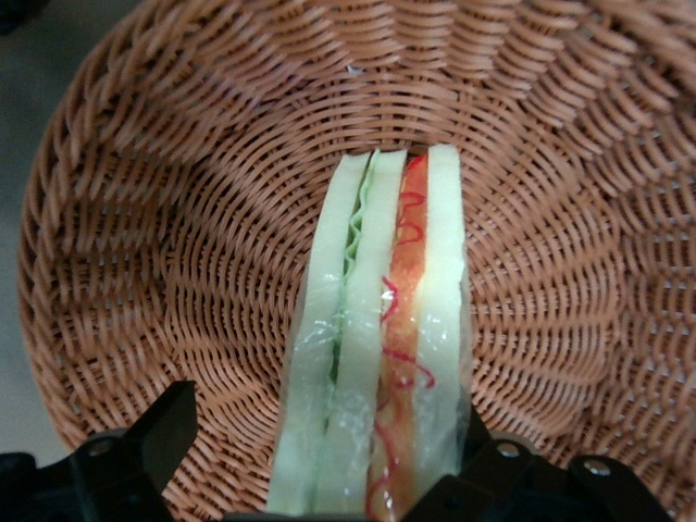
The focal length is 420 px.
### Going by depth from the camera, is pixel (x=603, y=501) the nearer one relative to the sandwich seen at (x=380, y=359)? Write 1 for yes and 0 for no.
1

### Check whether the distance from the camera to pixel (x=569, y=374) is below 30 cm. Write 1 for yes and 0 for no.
1

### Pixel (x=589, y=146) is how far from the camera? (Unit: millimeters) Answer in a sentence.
The estimated depth of pixel (x=589, y=146) from the camera is 164 mm.

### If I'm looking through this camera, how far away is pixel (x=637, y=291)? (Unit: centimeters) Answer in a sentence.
The camera sees pixel (x=637, y=291) at a depth of 17.9 cm.

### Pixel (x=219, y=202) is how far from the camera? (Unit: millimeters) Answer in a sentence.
The estimated depth of pixel (x=219, y=202) from the camera is 193 mm.

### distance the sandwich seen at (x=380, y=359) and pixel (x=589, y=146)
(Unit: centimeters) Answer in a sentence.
In the real scene, the sandwich seen at (x=380, y=359) and pixel (x=589, y=146) are separated by 12.1 cm, point to point.

